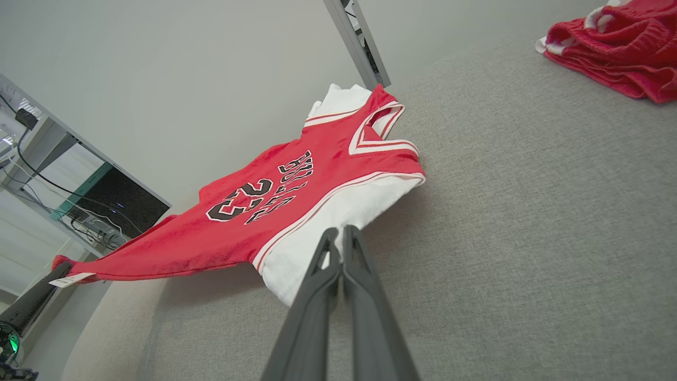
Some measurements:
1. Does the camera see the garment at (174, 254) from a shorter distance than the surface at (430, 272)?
no
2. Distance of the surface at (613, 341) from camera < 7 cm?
no
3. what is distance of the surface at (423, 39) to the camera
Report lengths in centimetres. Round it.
From the lens, the surface at (423, 39) is about 65 cm away.
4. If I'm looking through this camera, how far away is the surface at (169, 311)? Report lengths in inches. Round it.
From the viewpoint of this photo, the surface at (169, 311) is 14 in away.
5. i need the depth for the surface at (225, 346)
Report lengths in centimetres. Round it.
Seen from the camera, the surface at (225, 346) lies at a depth of 26 cm.
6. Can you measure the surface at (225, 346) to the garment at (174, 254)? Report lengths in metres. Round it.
The actual distance between the surface at (225, 346) and the garment at (174, 254) is close to 0.11 m.
